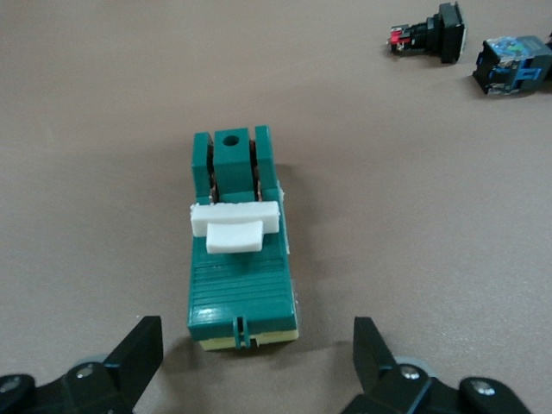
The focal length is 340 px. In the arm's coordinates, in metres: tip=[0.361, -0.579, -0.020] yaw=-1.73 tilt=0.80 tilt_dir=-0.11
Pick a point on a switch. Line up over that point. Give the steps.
Switch: pixel (240, 259)
Where the gripper would land: (257, 337)
Error right in the picture ≈ -0.004 m
Error up in the picture ≈ 0.020 m
Picture right, in the arm's axes = (cos(yaw), sin(yaw)) = (cos(-1.73), sin(-1.73)) = (-0.159, -0.987)
Picture up, in the arm's axes = (-sin(yaw), cos(yaw)) = (0.987, -0.159)
Move = error right × picture right + error up × picture up = -0.004 × (-0.159, -0.987) + 0.020 × (0.987, -0.159) = (0.020, 0.001) m
New position = tip + move = (0.361, -0.579) + (0.020, 0.001) = (0.381, -0.578) m
Length of the move = √(0.020² + 0.001²) = 0.02002 m
Lined up before the move (within 0.02 m)? 0.02002 ≥ 0.02, so no
